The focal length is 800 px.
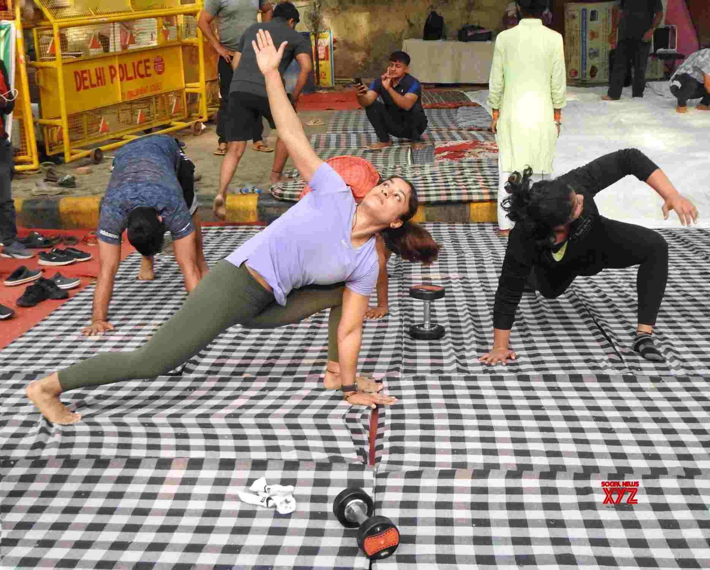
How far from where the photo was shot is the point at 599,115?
8.07 meters

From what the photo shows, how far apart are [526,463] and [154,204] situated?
2.01 m

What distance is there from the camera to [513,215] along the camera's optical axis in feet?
10.7

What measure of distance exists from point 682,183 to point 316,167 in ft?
12.8

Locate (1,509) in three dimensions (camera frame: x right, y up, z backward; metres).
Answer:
(-1.15, -0.73, -2.61)

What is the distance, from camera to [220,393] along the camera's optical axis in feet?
10.9

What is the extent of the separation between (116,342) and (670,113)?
6343mm

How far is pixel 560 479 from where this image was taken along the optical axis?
8.76ft

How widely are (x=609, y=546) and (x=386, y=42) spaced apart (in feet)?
35.9

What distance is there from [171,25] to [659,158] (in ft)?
17.7

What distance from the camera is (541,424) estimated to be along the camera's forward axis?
9.84ft

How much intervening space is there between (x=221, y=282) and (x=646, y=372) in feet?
5.95

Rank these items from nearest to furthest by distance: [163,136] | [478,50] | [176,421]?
[176,421]
[163,136]
[478,50]

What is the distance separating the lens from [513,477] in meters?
2.69

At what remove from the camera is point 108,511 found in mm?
2596

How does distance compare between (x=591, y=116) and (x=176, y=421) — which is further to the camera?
(x=591, y=116)

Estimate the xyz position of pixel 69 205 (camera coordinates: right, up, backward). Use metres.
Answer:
(-2.16, 0.61, -6.09)

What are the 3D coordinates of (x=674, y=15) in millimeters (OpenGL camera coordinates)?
(4268, 3600, -10750)

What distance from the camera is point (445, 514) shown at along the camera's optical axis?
8.34 feet

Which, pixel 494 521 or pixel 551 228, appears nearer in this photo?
pixel 494 521

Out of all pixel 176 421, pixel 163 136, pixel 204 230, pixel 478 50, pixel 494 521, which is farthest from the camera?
pixel 478 50

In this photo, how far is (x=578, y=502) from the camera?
2.57m
